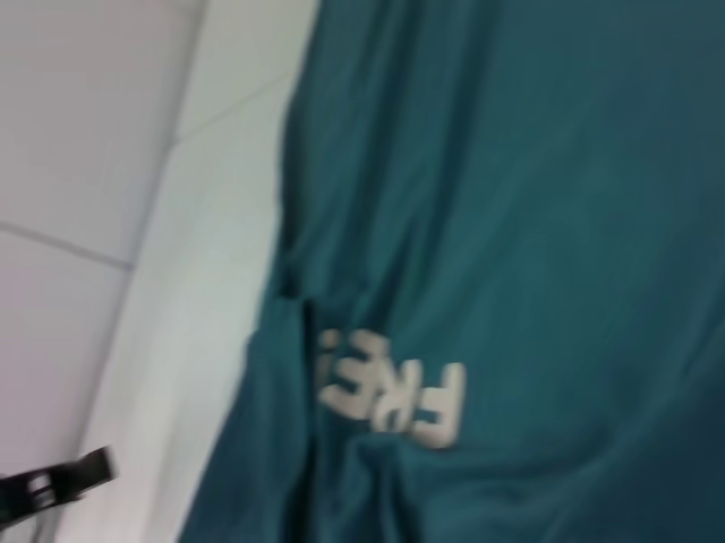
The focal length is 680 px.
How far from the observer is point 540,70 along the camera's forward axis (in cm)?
38.4

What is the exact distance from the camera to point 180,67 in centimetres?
100.3

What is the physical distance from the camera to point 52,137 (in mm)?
897

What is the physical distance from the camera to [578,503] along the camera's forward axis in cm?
27.8

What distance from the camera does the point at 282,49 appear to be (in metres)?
0.734

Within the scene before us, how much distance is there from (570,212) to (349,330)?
0.525ft

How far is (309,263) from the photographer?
0.525m

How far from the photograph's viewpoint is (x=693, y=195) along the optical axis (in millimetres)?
281

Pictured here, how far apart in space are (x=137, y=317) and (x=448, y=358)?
589 millimetres

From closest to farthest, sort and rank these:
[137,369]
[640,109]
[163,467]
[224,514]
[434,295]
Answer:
[640,109] → [434,295] → [224,514] → [163,467] → [137,369]

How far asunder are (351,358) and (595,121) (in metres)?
0.197

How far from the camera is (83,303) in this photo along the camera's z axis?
35.80 inches

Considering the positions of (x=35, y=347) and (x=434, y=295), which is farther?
(x=35, y=347)

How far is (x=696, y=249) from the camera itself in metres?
0.270

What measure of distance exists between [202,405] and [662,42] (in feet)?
1.569

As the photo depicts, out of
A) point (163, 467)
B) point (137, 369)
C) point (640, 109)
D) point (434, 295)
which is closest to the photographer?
point (640, 109)

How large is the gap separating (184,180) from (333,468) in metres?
0.565

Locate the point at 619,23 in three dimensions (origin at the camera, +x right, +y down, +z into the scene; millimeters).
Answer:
(126, -127, 350)

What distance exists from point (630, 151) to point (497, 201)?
79 mm

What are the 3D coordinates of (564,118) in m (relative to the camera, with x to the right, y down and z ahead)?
(0.101, -0.081, 0.357)

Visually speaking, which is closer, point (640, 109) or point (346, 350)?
point (640, 109)

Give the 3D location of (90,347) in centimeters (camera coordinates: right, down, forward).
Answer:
(-36.8, 9.6, 91.1)

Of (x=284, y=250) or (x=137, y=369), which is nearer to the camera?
(x=284, y=250)
